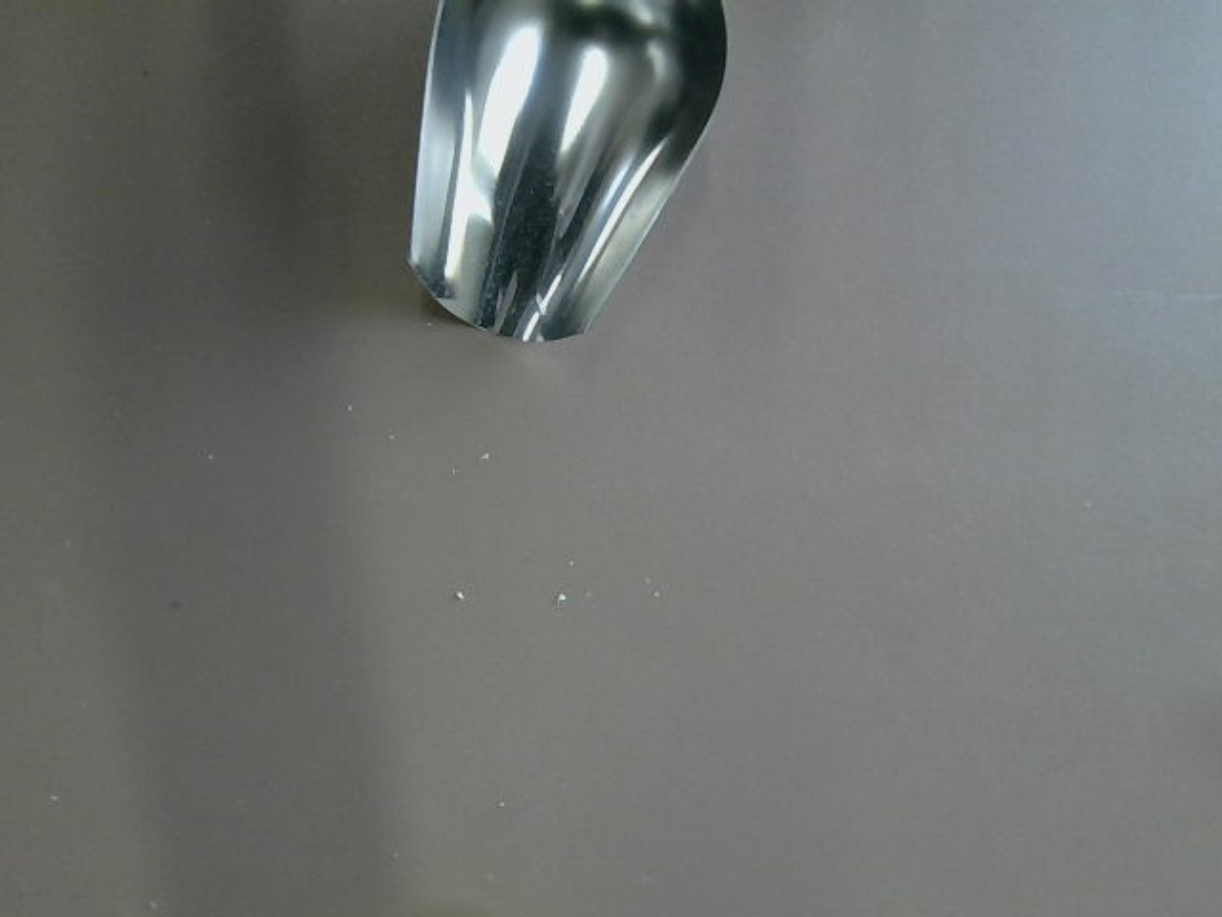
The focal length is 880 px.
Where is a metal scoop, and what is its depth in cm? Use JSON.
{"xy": [566, 106], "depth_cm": 30.4}
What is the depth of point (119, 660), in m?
0.331
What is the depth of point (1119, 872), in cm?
38.3
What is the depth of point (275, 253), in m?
0.323
